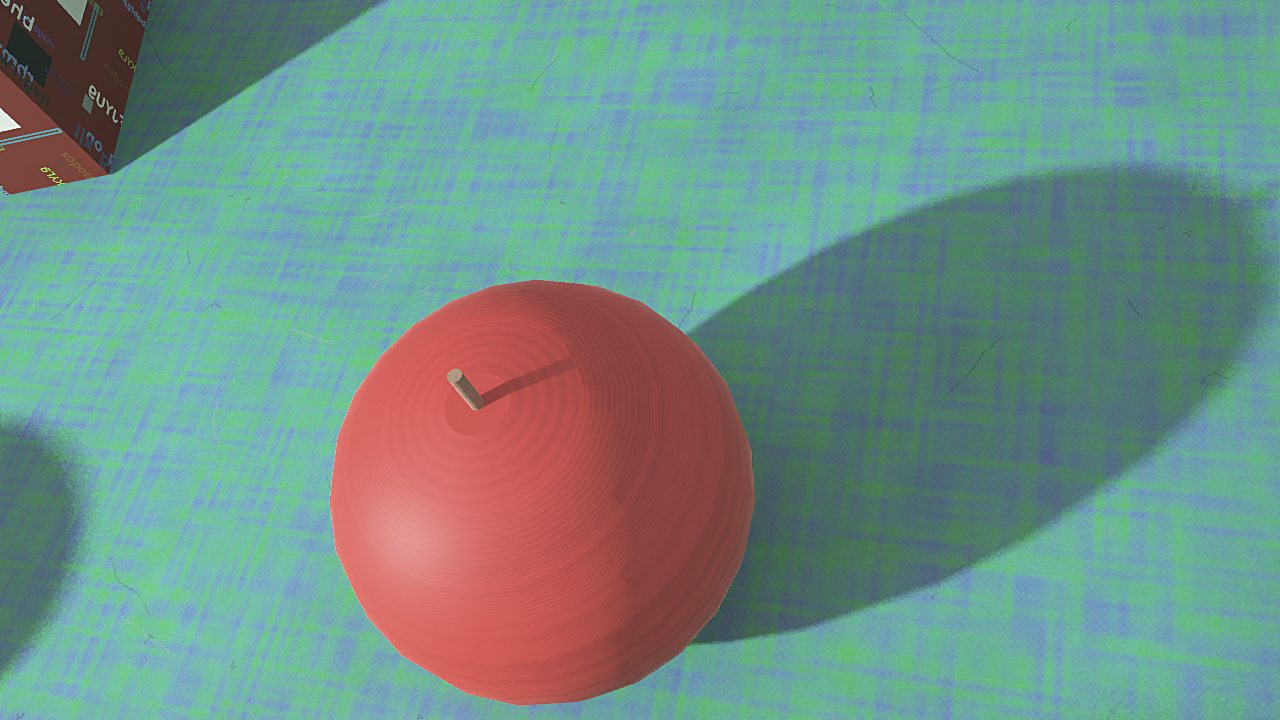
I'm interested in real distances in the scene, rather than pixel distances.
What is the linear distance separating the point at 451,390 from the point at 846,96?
0.16m

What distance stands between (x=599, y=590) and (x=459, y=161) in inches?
6.72

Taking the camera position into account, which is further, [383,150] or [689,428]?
[383,150]

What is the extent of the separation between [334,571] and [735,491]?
0.11 meters

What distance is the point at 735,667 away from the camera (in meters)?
0.23

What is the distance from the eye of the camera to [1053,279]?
0.836 ft

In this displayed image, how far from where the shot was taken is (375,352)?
29.0 centimetres

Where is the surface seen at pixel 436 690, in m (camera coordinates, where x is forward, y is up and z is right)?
(0.242, -0.072, -0.045)

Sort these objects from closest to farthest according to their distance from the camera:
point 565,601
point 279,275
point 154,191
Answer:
point 565,601 → point 279,275 → point 154,191

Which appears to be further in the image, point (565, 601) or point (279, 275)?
point (279, 275)

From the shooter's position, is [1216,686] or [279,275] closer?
[1216,686]

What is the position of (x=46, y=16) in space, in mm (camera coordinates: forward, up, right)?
(329, 102, -176)

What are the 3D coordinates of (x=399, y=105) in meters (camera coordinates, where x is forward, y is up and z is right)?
(0.332, 0.076, -0.072)

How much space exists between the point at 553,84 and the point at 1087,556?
0.19m

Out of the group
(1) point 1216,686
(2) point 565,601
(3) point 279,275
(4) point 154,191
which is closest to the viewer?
(2) point 565,601

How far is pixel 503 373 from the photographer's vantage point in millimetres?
187

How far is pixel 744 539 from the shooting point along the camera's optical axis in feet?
0.67

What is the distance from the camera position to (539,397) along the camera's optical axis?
0.18 m

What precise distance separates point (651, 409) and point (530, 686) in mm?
53

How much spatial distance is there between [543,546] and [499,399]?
0.03 meters

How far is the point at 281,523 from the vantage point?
0.892 feet

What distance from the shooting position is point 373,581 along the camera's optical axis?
0.19 m

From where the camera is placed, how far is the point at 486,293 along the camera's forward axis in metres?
0.21
